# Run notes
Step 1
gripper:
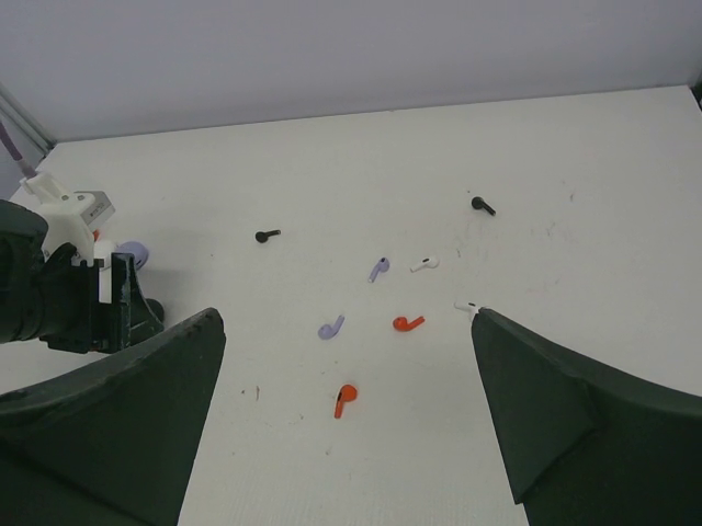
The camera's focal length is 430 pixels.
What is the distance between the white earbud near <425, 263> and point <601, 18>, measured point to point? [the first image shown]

The white earbud near <425, 263> and point <601, 18> are 39 cm apart.

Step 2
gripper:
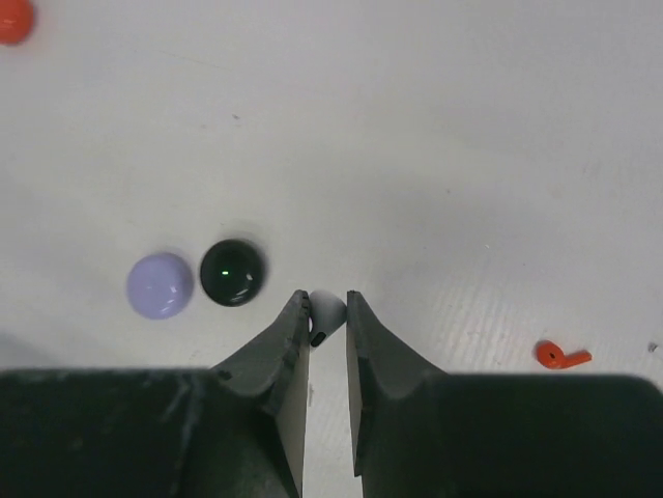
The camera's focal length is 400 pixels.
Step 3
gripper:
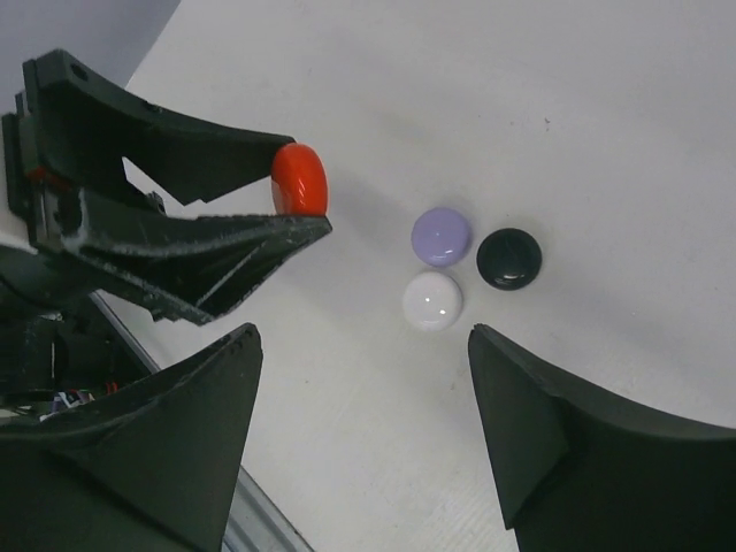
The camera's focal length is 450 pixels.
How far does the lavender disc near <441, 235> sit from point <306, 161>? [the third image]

The 3D distance between point <306, 161> and the lavender disc near <441, 235> comes to 17 cm.

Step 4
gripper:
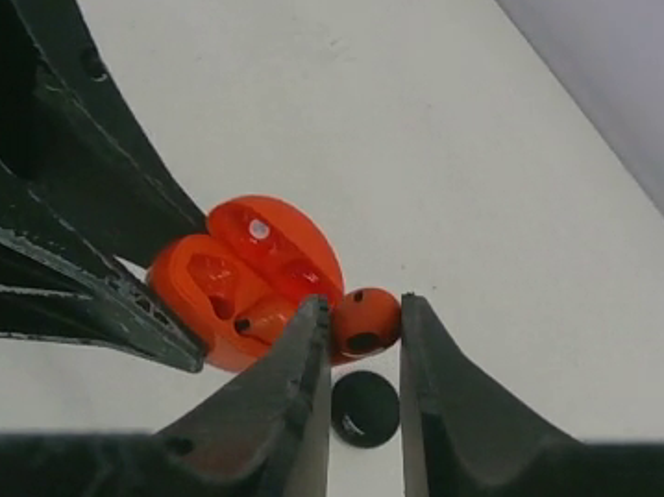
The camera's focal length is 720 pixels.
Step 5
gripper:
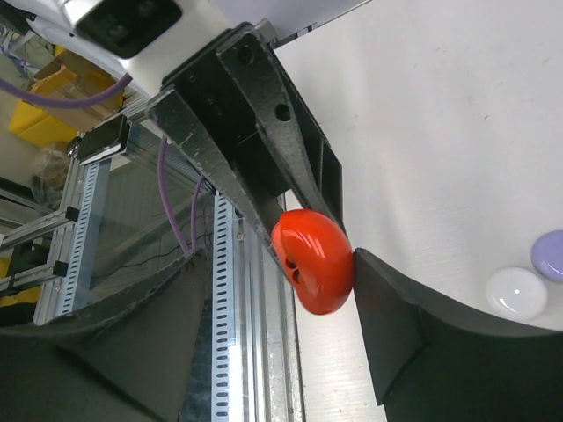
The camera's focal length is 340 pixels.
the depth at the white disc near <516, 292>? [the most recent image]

The range from the camera to the white disc near <516, 292> is 31 cm.

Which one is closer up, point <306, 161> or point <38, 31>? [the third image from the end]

Of the two, point <306, 161> and point <38, 31>, the one nearest the camera is point <306, 161>.

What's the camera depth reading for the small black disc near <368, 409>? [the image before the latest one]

The small black disc near <368, 409> sits 45 cm from the camera.

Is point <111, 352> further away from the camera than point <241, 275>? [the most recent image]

no

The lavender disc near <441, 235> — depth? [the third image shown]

The lavender disc near <441, 235> lies at roughly 37 cm from the camera.

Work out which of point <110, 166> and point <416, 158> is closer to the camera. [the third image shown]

The nearer to the camera, of point <110, 166> and point <416, 158>, is point <110, 166>.

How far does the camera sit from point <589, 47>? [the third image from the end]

Looking through the camera, point <589, 47> is about 36 cm away.

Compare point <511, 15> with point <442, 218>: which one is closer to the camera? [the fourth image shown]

Checking point <511, 15> against point <442, 218>, the one with less depth is point <442, 218>.

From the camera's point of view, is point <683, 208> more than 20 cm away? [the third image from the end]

yes

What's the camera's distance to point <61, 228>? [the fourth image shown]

Measured from the camera, point <61, 228> is 18 cm away.

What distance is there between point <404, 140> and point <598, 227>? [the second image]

Taking depth into account, point <404, 140> and point <598, 227> are 14 cm apart.

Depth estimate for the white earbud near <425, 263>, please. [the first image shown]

The white earbud near <425, 263> lies at roughly 48 cm from the camera.

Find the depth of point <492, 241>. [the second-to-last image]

The estimated depth of point <492, 241> from the camera is 58 cm.

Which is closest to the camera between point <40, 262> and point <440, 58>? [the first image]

Of point <40, 262> and point <440, 58>, the lower depth value goes to point <40, 262>.

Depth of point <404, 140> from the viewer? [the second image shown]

Looking through the camera, point <404, 140> is about 29 cm away.

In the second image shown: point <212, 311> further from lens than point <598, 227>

yes

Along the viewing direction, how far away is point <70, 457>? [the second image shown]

Point <70, 457> sits 3 cm from the camera.

